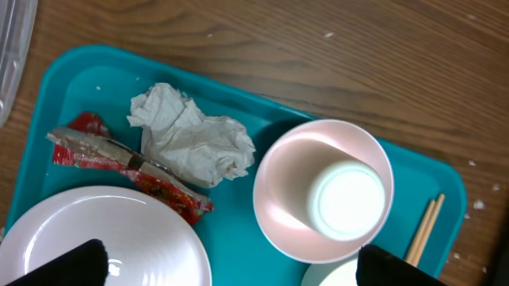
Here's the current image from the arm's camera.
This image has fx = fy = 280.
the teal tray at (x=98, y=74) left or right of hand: left
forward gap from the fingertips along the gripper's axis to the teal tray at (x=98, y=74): 0.177 meters
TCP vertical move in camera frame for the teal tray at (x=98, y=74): up
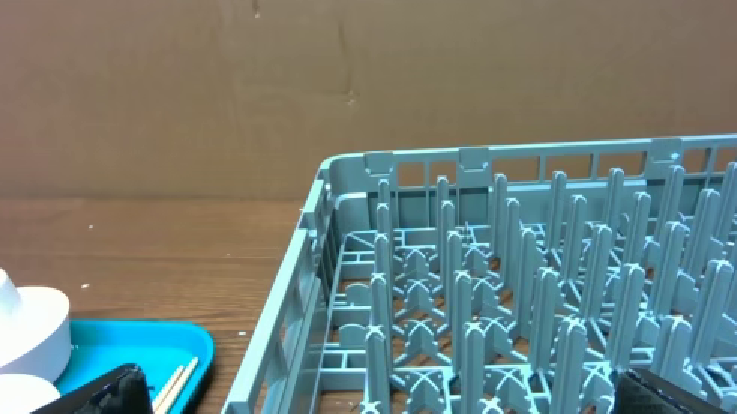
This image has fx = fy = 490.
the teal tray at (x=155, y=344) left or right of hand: left
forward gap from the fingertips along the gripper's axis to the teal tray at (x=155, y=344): 0.243 meters
